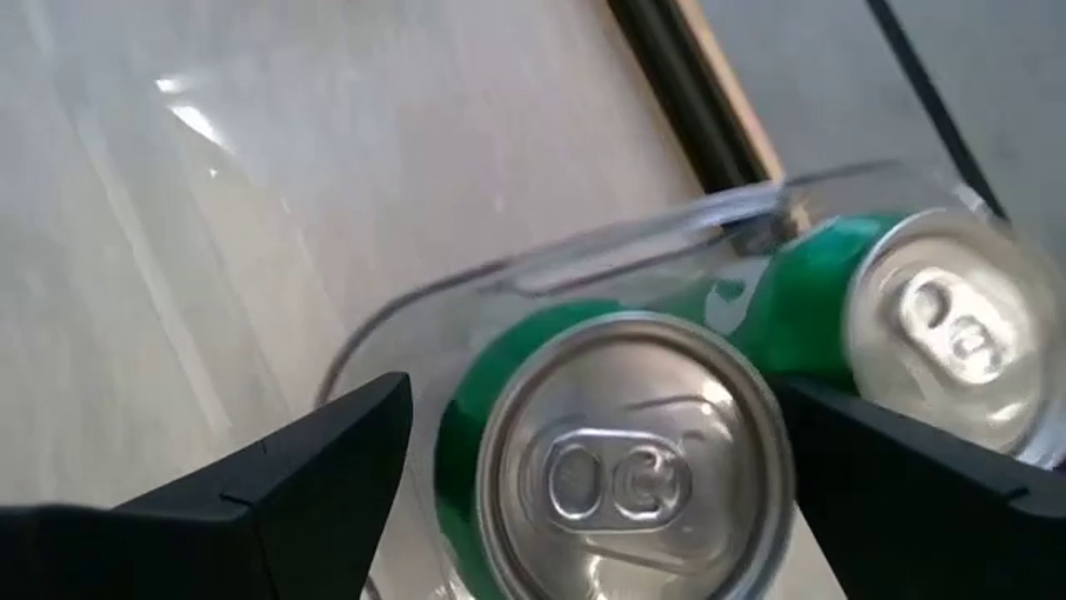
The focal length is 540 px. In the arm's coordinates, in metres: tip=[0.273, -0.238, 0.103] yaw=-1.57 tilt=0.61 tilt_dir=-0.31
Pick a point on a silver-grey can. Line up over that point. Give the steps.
Silver-grey can: at (956, 350)
Spot straight below the gripper: (593, 393)
Gap right in the picture ≈ 0.071 m
Gap up in the picture ≈ 0.008 m
Picture right, in the arm's axes = (cos(yaw), sin(yaw)) = (cos(-1.57), sin(-1.57)) = (0.001, -1.000)
Picture up, in the arm's axes = (-sin(yaw), cos(yaw)) = (1.000, 0.001)
Move = gap right * picture right + gap up * picture up = 0.071 * (0.001, -1.000) + 0.008 * (1.000, 0.001) = (0.008, -0.071) m
Target = tip + move = (0.273, -0.238) + (0.008, -0.071) = (0.281, -0.309) m
Distance to move = sqrt(0.008^2 + (-0.071)^2) = 0.071 m
Already lined up (within 0.02 m)? 0.071 >= 0.02, so no
